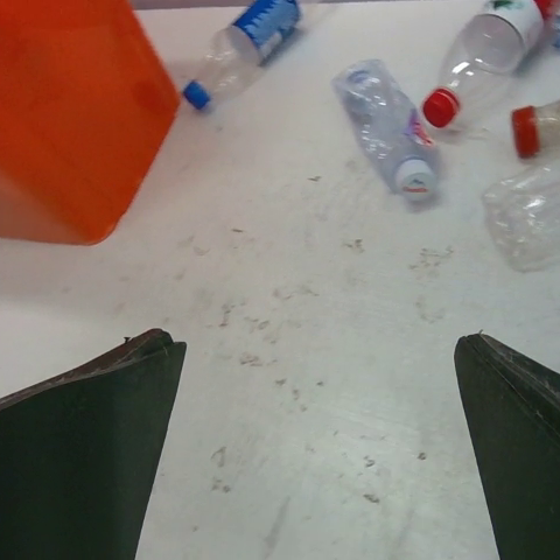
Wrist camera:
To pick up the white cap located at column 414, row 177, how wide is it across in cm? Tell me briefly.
Around 3.1 cm across.
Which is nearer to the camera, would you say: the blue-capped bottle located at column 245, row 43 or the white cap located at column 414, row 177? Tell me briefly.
the white cap
